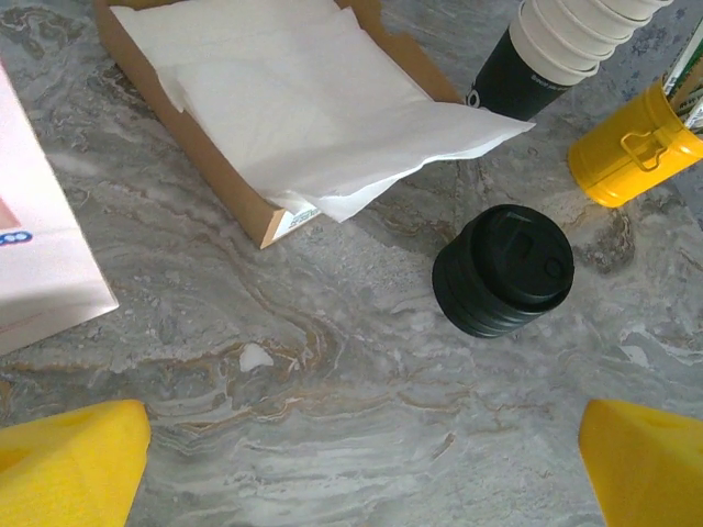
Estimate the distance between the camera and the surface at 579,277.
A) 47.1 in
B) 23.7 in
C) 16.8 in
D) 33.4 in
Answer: C
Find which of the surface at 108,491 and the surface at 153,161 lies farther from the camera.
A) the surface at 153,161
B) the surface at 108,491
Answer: A
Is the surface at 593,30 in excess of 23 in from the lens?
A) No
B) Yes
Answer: A
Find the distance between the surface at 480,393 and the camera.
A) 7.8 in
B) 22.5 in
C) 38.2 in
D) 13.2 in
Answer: D
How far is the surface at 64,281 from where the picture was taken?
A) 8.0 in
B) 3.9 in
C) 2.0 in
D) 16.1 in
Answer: A
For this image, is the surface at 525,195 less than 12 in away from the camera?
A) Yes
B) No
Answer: B
